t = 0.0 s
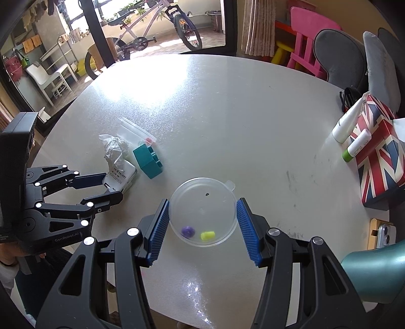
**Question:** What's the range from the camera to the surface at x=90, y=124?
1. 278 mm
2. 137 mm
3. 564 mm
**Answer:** 1.

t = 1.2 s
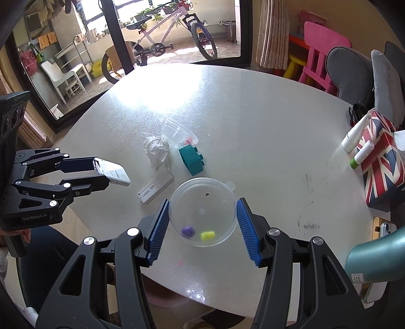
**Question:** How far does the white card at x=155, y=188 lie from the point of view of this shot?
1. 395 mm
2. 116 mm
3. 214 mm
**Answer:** 3.

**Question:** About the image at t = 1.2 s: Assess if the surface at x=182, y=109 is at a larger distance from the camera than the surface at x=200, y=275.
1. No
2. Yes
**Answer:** 2.

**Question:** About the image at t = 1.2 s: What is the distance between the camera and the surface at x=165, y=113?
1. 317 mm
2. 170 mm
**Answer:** 1.

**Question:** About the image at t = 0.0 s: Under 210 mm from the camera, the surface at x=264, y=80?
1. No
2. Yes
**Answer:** 1.

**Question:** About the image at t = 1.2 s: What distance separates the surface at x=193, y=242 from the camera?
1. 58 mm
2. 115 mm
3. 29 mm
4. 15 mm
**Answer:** 2.

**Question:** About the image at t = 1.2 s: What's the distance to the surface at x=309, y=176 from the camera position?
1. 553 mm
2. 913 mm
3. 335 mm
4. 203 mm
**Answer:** 4.

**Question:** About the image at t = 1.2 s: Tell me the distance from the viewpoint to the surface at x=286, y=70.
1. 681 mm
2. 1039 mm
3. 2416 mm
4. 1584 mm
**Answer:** 2.

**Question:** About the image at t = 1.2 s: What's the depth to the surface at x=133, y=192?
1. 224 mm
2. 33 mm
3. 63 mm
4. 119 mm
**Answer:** 1.

